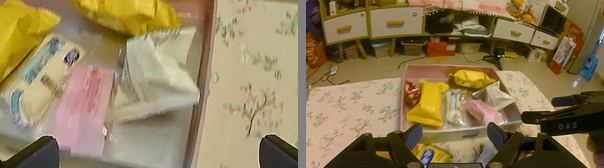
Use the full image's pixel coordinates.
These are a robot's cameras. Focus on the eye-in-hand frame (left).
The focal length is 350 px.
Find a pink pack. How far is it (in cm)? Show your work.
Location: (85, 110)
Edge pixels: (56, 107), (106, 114)
Size in pixels = sqrt((106 - 56)^2 + (114 - 107)^2) = 50 px
Real size: about 3.5 cm
Distance from the camera = focal length * real size / size in pixels = 350 * 3.5 / 50 = 24.5 cm
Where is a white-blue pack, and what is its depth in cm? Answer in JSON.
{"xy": [42, 82], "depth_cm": 28.5}
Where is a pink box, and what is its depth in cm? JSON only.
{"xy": [204, 77], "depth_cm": 27.3}
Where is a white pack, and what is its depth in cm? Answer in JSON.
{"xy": [157, 75], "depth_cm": 25.9}
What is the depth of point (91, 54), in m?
0.34
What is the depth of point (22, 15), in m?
0.31
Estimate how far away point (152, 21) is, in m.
0.30
